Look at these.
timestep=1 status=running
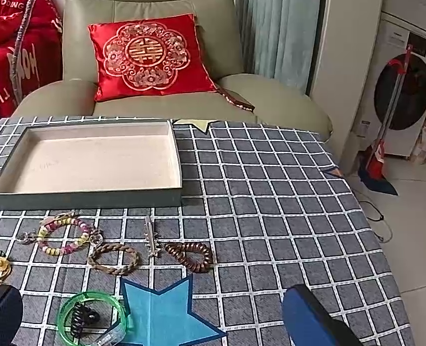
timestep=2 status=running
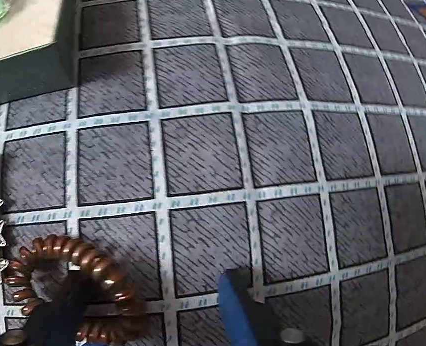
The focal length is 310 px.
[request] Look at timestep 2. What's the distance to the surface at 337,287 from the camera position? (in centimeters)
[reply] about 12.8 cm
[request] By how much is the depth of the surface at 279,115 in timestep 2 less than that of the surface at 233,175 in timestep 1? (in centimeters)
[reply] 36.7 cm
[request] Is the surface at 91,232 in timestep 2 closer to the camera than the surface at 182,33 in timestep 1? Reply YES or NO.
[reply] YES
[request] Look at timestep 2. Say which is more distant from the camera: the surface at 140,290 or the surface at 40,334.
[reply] the surface at 140,290
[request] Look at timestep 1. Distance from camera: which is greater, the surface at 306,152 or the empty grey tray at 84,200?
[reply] the surface at 306,152
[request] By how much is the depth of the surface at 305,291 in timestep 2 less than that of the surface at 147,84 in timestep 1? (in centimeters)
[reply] 94.1 cm
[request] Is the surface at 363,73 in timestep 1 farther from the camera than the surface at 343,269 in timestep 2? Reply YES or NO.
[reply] YES
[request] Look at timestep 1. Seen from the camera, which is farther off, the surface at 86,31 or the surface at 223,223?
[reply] the surface at 86,31
